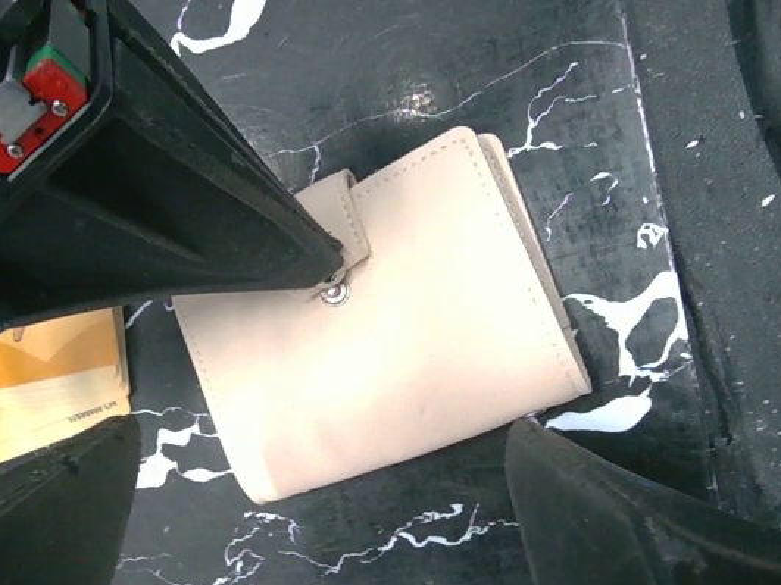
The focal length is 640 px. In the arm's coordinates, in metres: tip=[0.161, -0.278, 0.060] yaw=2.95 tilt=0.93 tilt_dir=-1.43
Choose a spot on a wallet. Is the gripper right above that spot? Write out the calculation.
Wallet: at (365, 368)
Spot straight below the gripper: (365, 420)
Error right in the picture ≈ 0.000 m
Error up in the picture ≈ 0.014 m
Picture right, in the arm's axes = (cos(yaw), sin(yaw)) = (cos(2.95), sin(2.95)) = (-0.982, 0.190)
Picture up, in the arm's axes = (-sin(yaw), cos(yaw)) = (-0.190, -0.982)
Move = error right · picture right + error up · picture up = 0.000 · (-0.982, 0.190) + 0.014 · (-0.190, -0.982) = (-0.003, -0.014) m
New position = tip + move = (0.161, -0.278) + (-0.003, -0.014) = (0.158, -0.292) m
Length of the move = √((-0.003)² + (-0.014)²) = 0.014 m
Lined up (within 0.02 m)? 0.014 < 0.02, so yes
